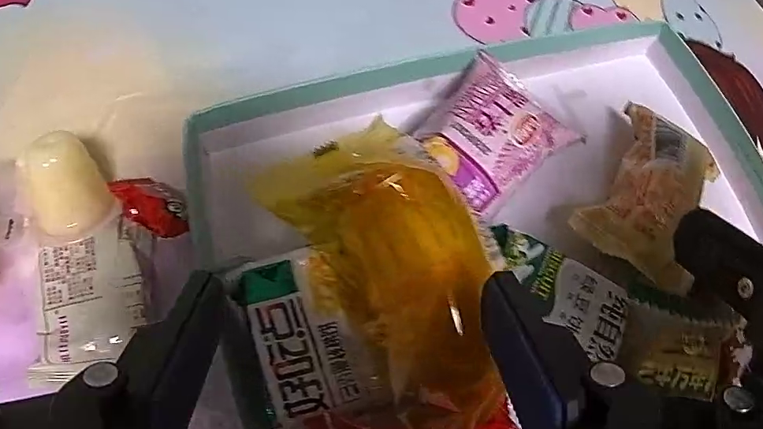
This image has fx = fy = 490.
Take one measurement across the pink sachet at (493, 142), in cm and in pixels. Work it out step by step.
Actual span ≈ 4.8 cm
Edges: (446, 100), (529, 175)
Span in pixels = sqrt((529 - 446)^2 + (175 - 100)^2) = 112 px
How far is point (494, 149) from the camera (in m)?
0.187
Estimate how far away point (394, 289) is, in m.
0.134
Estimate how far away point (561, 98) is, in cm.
25.1
